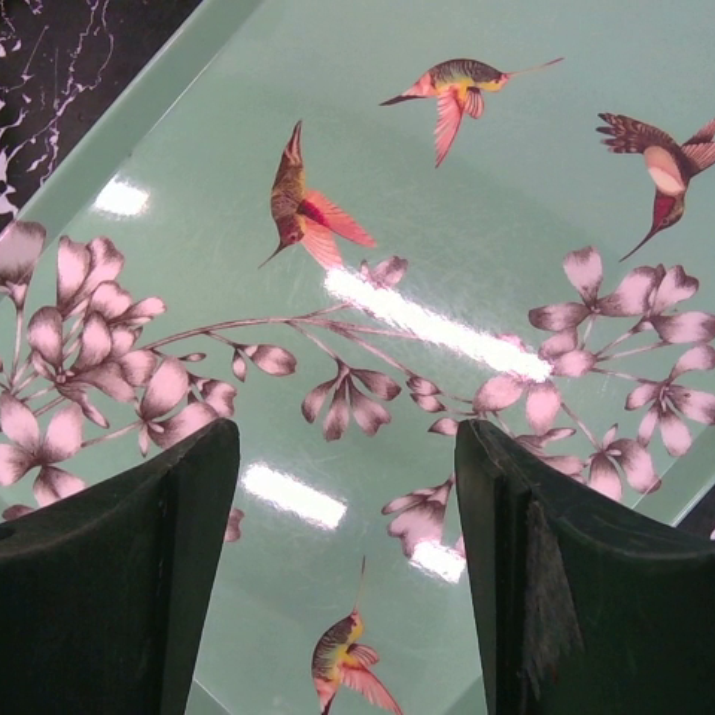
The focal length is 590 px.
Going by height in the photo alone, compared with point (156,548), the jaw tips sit higher.
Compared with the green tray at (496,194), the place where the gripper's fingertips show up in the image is lower.
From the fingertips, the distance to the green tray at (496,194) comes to 6.4 inches.
